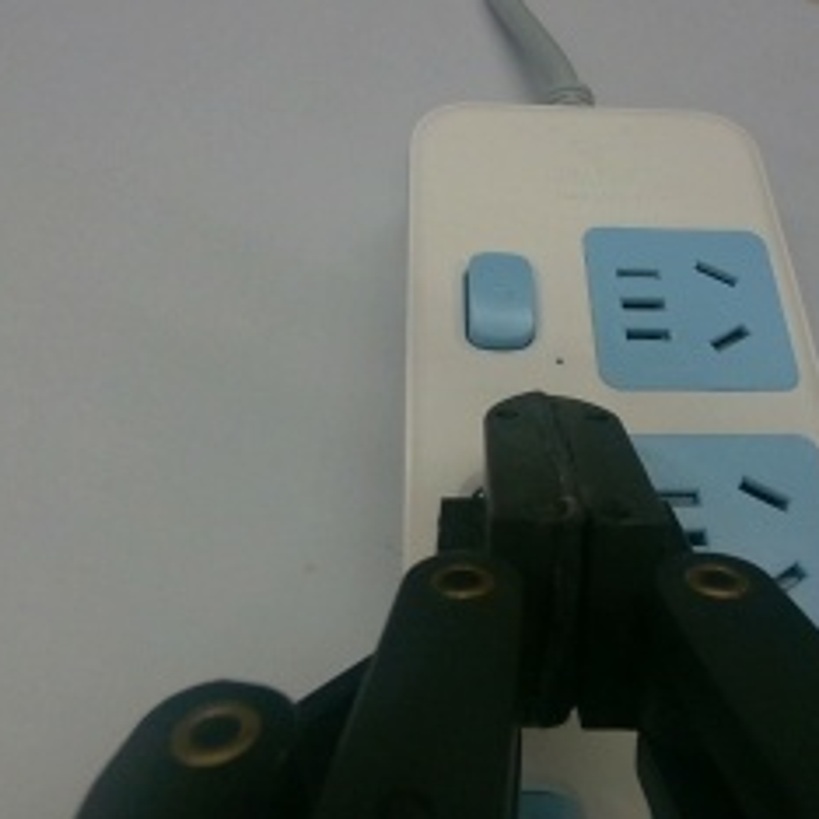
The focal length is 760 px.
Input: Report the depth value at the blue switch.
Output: Maybe 127mm.
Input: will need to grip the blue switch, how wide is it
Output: About 11mm across.
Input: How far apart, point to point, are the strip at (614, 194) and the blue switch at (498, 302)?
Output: Close to 36mm.
